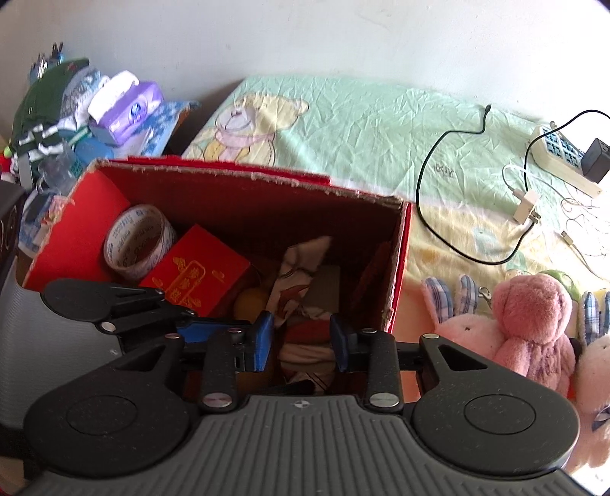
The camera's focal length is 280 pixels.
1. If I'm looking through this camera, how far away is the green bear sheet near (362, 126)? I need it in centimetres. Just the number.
39.9
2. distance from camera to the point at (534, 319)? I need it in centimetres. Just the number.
14.3
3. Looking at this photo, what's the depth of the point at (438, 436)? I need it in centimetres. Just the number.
4.2
